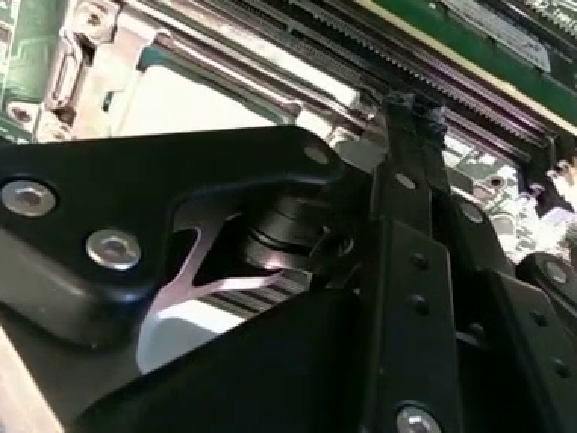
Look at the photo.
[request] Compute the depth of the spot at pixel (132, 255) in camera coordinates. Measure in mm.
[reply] 77
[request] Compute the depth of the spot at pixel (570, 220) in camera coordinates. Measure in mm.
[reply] 172
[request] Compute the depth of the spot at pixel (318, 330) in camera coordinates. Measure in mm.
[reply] 80
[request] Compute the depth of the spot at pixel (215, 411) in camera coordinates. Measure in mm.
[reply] 65
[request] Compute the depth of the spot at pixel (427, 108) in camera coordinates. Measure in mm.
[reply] 146
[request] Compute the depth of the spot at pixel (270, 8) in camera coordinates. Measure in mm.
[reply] 135
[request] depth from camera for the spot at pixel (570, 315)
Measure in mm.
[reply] 104
